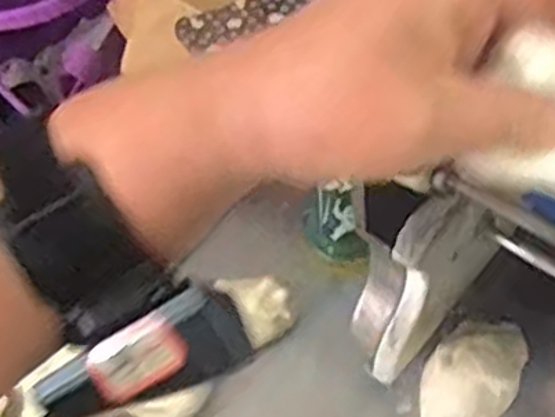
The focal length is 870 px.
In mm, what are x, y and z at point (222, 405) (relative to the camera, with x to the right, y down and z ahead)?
(-39, 140, 619)

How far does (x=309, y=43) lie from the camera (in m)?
0.261

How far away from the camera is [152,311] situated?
11.31 inches

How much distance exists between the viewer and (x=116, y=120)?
27.0 cm

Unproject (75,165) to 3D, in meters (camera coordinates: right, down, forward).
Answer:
(-0.061, -0.013, 0.271)

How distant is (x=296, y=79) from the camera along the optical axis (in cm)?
26.0

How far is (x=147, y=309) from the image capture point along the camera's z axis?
28.9 centimetres

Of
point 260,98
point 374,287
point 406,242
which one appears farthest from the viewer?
point 374,287

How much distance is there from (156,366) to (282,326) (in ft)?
1.209

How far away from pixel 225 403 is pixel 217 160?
38.3cm

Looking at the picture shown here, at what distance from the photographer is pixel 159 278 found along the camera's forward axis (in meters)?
0.290

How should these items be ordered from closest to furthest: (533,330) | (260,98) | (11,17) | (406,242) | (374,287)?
(260,98) → (406,242) → (374,287) → (533,330) → (11,17)

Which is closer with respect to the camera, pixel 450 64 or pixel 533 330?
pixel 450 64

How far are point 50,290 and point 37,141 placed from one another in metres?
0.047

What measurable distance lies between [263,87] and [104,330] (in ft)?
0.314

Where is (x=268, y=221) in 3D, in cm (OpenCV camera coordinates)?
(-0.7, 1.1, 72.2)

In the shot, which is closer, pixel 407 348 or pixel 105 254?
pixel 105 254

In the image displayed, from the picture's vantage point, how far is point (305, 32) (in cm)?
26.3

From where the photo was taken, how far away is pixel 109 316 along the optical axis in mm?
290

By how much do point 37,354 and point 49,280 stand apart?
0.098ft

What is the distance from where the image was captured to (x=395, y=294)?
56.6 cm

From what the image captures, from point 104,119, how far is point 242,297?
15.22 inches

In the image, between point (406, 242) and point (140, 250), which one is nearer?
point (140, 250)
